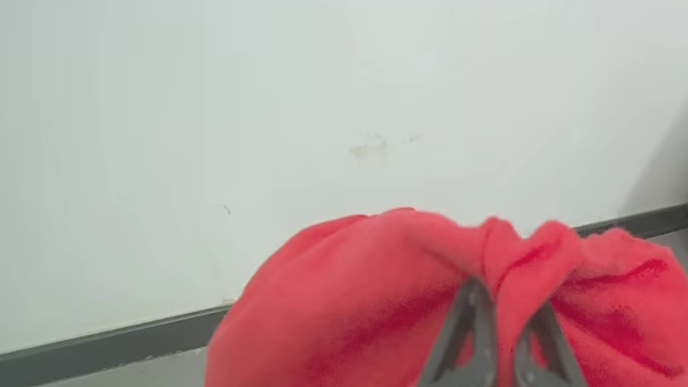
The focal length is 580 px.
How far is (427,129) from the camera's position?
52.8 centimetres

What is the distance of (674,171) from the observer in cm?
62.3

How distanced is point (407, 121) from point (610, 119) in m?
0.220

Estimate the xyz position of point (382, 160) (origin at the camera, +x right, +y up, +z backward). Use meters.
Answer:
(0.036, 0.029, -0.537)

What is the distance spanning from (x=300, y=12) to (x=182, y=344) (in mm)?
356

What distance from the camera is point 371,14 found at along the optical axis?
45.8 centimetres

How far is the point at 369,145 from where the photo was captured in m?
0.526

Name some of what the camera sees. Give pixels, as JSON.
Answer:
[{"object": "gathered cloth", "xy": [331, 344]}]

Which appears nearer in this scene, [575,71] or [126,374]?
[575,71]

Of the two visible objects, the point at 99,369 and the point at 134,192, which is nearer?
the point at 134,192

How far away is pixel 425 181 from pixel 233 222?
0.587ft

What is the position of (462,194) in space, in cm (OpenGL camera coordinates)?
(12.0, 0.0, -58.1)

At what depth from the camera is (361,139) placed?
0.521 m

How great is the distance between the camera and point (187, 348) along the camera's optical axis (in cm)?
62.1

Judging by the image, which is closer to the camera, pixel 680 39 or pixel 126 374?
pixel 680 39

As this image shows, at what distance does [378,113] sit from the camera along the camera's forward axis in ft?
1.670

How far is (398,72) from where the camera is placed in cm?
48.8

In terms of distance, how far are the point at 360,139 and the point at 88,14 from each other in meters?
0.208
